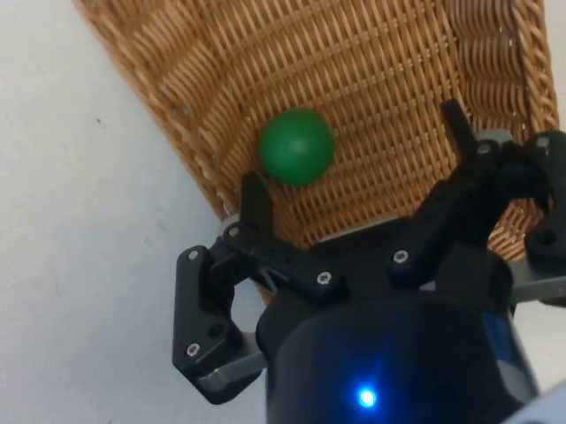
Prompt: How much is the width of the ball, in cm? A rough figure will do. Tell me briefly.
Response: The breadth of the ball is about 5 centimetres.

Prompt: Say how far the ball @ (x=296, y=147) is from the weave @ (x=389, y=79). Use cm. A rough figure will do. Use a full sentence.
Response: The distance separating the ball and the weave is roughly 7 centimetres.

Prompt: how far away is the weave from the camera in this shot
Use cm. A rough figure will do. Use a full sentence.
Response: The estimated depth of the weave from the camera is 32 centimetres.

